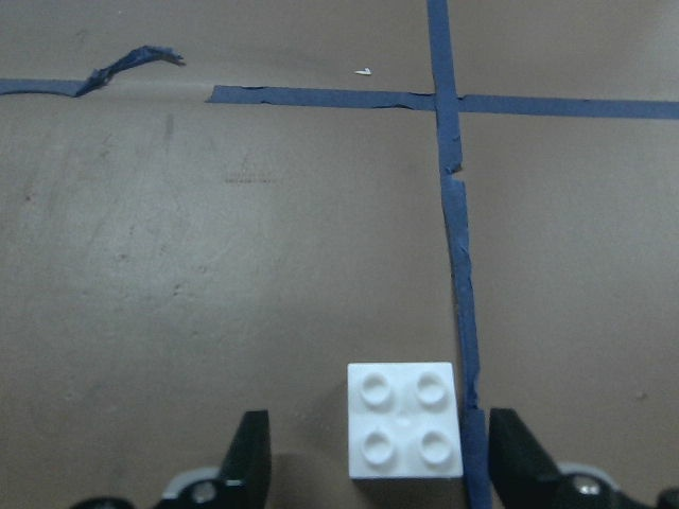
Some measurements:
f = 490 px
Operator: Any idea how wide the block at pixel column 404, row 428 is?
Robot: Somewhere near 0.031 metres.
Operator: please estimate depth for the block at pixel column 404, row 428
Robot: About 0.140 metres.
